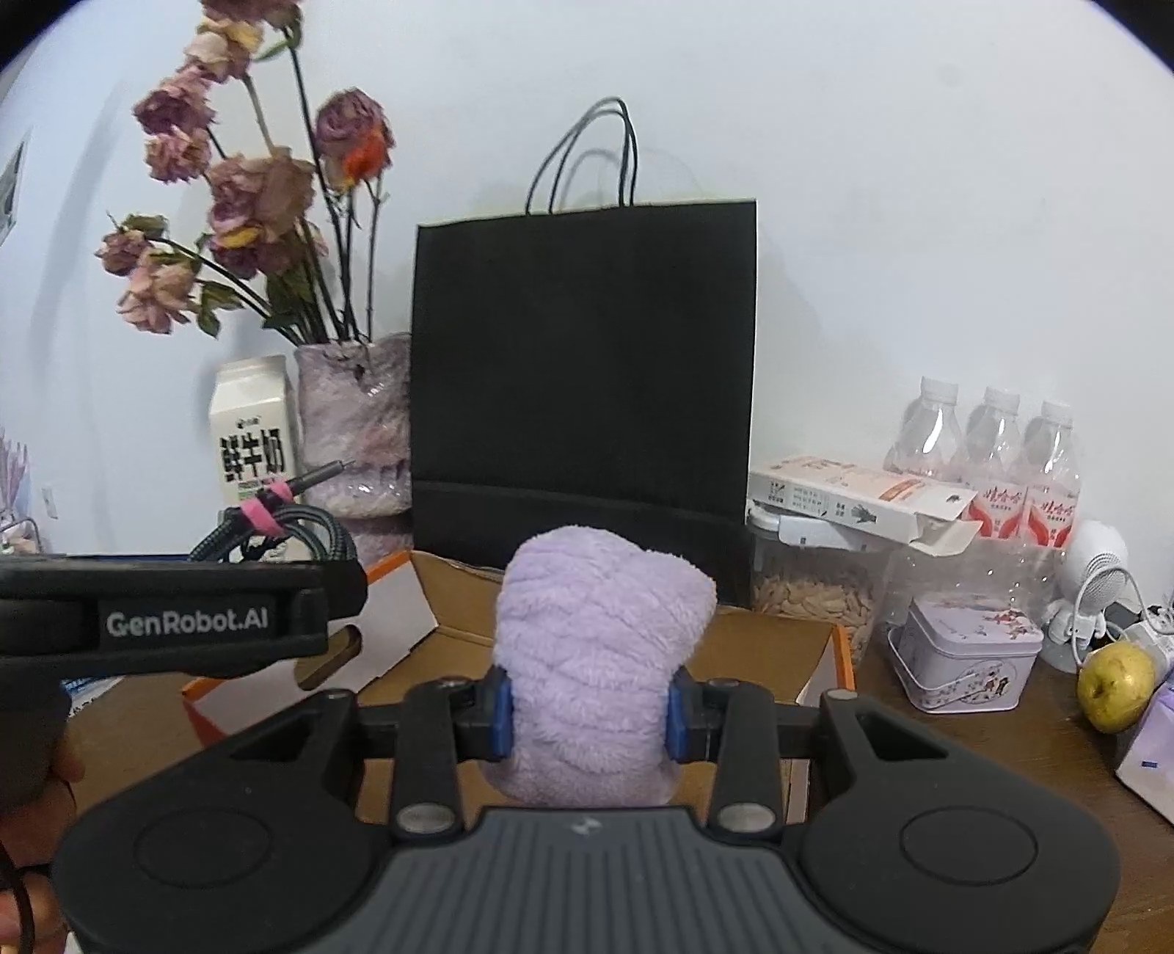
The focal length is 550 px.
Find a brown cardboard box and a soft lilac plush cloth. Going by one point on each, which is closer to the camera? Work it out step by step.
Brown cardboard box: pixel (144, 740), depth ≈ 27.1 cm
Soft lilac plush cloth: pixel (601, 617), depth ≈ 11.5 cm
Compare the depths: 11.5 < 27.1
Closer: soft lilac plush cloth
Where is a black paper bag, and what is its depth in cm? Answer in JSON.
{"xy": [585, 349], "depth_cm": 34.2}
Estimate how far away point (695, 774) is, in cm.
28.7
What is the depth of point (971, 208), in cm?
30.9
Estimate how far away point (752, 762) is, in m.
0.070
